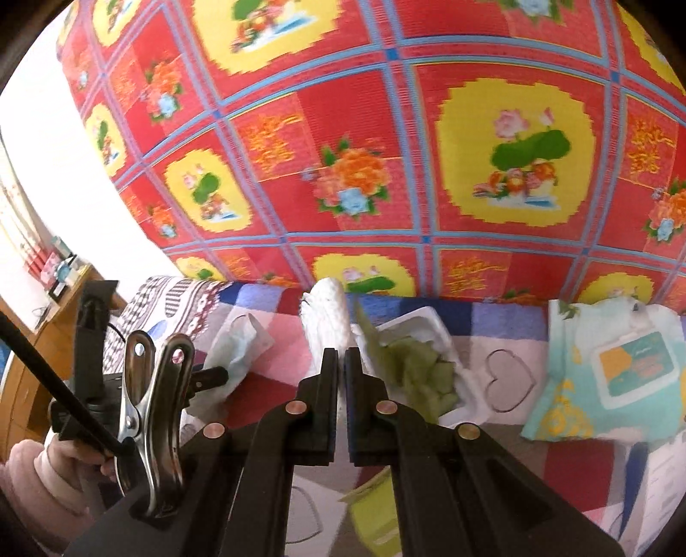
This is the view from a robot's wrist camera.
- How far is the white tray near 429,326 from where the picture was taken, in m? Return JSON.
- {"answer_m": 0.211}
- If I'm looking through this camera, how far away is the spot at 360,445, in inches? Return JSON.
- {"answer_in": 2.6}
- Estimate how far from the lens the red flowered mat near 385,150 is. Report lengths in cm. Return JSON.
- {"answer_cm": 16.2}
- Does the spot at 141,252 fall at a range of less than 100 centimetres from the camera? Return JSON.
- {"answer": true}
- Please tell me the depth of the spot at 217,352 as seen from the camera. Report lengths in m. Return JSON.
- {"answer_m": 0.230}
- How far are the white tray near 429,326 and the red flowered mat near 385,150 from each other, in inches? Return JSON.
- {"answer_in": 5.6}
